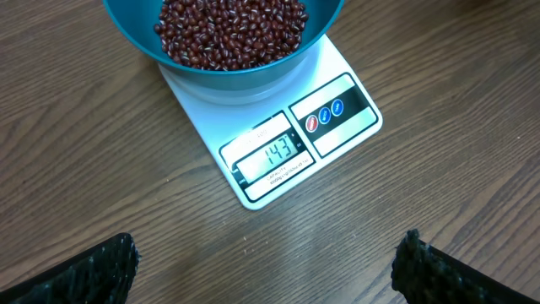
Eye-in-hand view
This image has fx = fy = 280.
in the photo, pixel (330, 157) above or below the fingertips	Above
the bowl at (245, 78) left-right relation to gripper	Left
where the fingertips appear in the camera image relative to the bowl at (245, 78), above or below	Below
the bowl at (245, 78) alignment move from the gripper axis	Left: 2 centimeters, up: 4 centimeters
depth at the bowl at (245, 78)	18 centimeters
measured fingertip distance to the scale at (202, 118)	17 centimeters
